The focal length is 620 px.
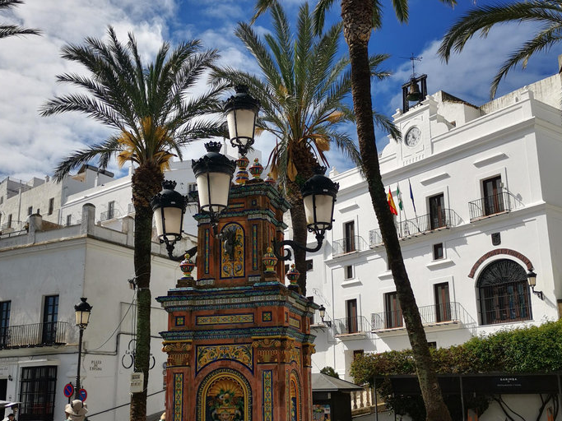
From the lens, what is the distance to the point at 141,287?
16532 millimetres

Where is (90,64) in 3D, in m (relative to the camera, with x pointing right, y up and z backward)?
(-5.24, 4.01, -17.23)

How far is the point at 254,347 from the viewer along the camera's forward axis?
708cm

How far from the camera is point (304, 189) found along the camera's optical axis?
8.06 meters

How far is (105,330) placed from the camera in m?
24.7

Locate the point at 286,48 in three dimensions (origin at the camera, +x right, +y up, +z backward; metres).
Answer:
(0.17, 4.81, -18.58)

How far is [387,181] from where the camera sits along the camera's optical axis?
101 ft

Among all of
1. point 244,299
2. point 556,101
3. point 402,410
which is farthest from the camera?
point 556,101

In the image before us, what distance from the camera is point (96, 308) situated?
964 inches

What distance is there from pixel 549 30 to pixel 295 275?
11.1 meters

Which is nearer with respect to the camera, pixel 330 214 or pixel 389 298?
pixel 330 214

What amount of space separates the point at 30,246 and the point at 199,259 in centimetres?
2072

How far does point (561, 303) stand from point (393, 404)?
716 cm

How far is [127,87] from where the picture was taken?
56.7 feet

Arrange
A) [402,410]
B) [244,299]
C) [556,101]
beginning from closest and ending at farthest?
[244,299], [402,410], [556,101]

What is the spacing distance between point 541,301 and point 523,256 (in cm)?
190

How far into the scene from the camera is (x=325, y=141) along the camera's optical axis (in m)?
18.4

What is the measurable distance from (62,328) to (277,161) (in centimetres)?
1187

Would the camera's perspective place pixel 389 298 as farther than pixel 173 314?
Yes

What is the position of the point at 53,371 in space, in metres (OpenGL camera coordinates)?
(-8.64, -6.12, -23.93)

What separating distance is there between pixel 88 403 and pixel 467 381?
13.7 meters

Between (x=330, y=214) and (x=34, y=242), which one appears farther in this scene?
(x=34, y=242)

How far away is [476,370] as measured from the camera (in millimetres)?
21252
